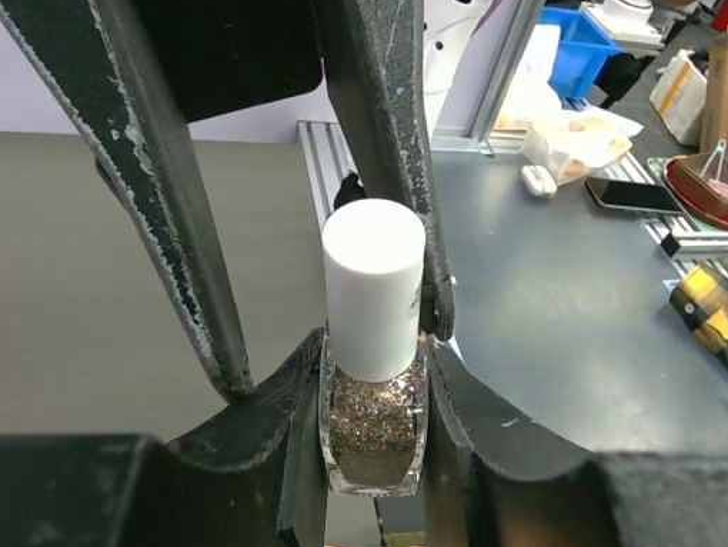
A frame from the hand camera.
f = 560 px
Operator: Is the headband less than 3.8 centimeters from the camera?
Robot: headband not visible
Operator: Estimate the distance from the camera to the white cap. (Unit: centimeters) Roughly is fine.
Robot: 8 centimeters
